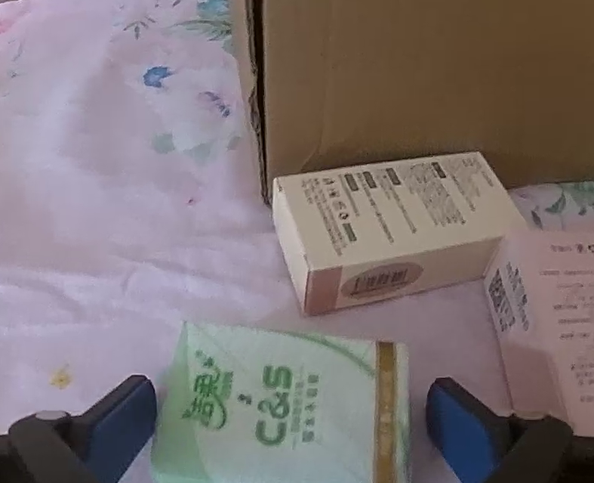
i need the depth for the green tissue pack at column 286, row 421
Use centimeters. It's about 13.5 centimeters away.
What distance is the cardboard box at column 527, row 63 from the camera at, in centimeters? Somewhere near 17.0 centimeters.
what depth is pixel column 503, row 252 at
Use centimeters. I'd estimate 16.9 centimeters.
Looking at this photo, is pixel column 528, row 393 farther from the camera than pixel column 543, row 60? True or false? false
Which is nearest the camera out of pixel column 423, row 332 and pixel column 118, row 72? Pixel column 423, row 332.
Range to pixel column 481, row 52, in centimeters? I'd estimate 16.5 centimeters.
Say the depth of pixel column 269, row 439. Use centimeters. Close to 13.3 centimeters.
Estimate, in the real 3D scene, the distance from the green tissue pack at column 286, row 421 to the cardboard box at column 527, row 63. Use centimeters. Straight line: 13.5 centimeters.
